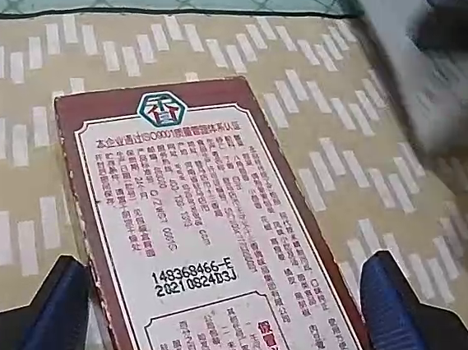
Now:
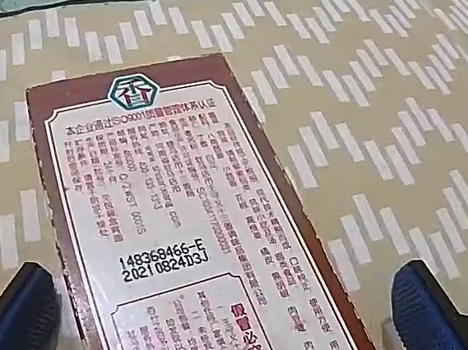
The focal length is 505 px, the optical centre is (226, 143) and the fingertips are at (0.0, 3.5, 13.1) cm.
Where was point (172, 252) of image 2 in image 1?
[202, 270]
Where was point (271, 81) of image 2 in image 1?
[282, 105]
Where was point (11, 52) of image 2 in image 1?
[29, 56]
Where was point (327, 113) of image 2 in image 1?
[335, 140]
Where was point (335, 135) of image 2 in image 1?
[342, 162]
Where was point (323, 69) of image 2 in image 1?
[331, 96]
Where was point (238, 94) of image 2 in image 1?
[261, 118]
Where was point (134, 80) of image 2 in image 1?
[162, 97]
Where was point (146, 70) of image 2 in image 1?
[174, 88]
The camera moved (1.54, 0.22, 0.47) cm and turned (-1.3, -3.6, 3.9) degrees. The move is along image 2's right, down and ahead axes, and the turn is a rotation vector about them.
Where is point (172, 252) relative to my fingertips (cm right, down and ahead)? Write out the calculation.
In image 1: (202, 270)
Lens distortion: small
Corrected for the turn = (202, 270) rotated by (1.3, 3.6, -3.9) degrees = (242, 258)
Shift in x = 242 − 172 = 70 px
Pixels from centre = 242 − 226 = 16 px
Depth = (focal length × move right − pixels from centre × move ahead) ÷ shift = (505 × 1.54 − 16 × 0.47) ÷ 70 = (777.7 − 7.52) ÷ 70 = 770.18 ÷ 70 = 11.0 cm
Right of the camera = (x − centre x) × depth ÷ focal length = (172 − 226) × 11.0 ÷ 505 = -1.2 cm
Down from the camera = (y − centre y) × depth ÷ focal length = (252 − 143) × 11.0 ÷ 505 = 2.4 cm
From the fingertips = (right, down, depth) − fingertips = (-1.2, 2.4, 11.0) − (0.0, 3.5, 13.1) = (-1.2, -1.1, -2.1) cm
Is that point where the fingertips would close? maybe
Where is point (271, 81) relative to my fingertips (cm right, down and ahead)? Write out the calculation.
In image 1: (282, 105)
Lens distortion: small
Corrected for the turn = (282, 105) rotated by (1.3, 3.6, -3.9) degrees = (311, 88)
Shift in x = 311 − 271 = 40 px
Pixels from centre = 311 − 226 = 85 px
Depth = (focal length × move right − pixels from centre × move ahead) ÷ shift = (505 × 1.54 − 85 × 0.47) ÷ 40 = (777.7 − 39.95) ÷ 40 = 737.75 ÷ 40 = 18.4 cm
Right of the camera = (x − centre x) × depth ÷ focal length = (271 − 226) × 18.4 ÷ 505 = 1.6 cm
Down from the camera = (y − centre y) × depth ÷ focal length = (81 − 143) × 18.4 ÷ 505 = -2.3 cm
From the fingertips = (right, down, depth) − fingertips = (1.6, -2.3, 18.4) − (0.0, 3.5, 13.1) = (1.6, -5.8, 5.3) cm
Is that point where the fingertips would close? no
